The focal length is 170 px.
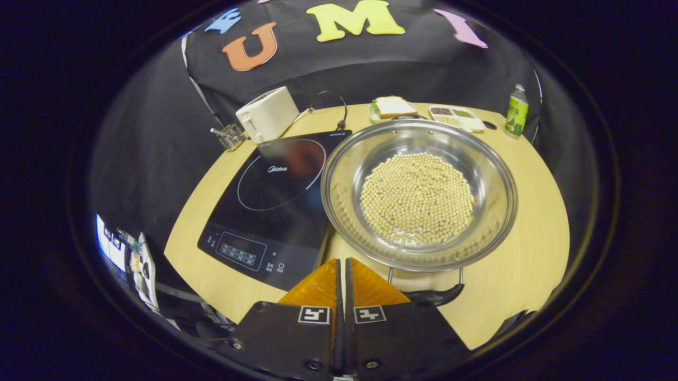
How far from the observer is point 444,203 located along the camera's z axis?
22.4cm

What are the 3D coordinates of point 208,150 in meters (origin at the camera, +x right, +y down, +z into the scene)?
(-0.681, -0.258, 0.650)

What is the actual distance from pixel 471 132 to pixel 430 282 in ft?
1.401

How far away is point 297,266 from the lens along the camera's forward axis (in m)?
0.190

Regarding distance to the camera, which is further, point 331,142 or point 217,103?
point 217,103

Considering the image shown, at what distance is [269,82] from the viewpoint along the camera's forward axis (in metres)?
0.572

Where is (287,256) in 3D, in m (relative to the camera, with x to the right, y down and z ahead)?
(-0.068, 0.092, 0.200)

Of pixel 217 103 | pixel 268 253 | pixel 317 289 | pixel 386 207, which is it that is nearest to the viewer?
pixel 317 289

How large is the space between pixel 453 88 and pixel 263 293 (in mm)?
950

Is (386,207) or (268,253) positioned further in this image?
(386,207)

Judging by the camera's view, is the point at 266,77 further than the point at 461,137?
Yes

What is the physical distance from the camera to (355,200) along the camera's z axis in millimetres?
265

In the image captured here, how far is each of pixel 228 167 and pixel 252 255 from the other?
42.4 cm

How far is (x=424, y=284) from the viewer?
177 millimetres

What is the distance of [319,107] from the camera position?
70.1cm

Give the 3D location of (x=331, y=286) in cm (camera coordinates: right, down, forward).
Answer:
(-0.6, 6.8, 9.7)

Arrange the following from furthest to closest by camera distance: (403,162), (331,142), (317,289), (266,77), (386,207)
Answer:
(266,77) > (331,142) > (403,162) > (386,207) > (317,289)

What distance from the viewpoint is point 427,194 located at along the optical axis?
24.1 cm

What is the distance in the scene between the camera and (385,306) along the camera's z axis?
66 millimetres

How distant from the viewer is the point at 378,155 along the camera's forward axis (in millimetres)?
299

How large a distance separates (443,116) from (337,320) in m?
0.558

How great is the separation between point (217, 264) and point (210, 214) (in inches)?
6.81

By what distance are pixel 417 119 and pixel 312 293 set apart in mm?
330
